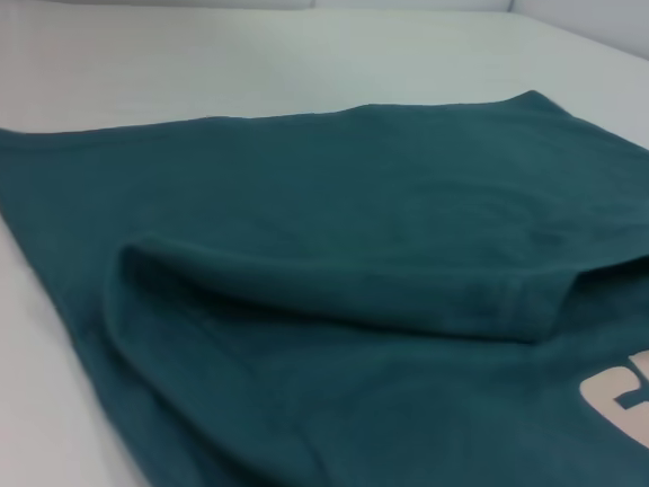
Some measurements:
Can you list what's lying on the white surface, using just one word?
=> Cloth
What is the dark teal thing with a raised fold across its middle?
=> A piece of fabric
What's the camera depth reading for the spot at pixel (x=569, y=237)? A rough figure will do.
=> ~44 cm
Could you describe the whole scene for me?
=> A dark teal piece of fabric, possibly a garment, is spread out on a plain white surface. A raised fold runs across its middle, and part of a pale printed design shows at the lower right. The background is light and mostly bare.
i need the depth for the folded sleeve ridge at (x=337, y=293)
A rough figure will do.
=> ~31 cm
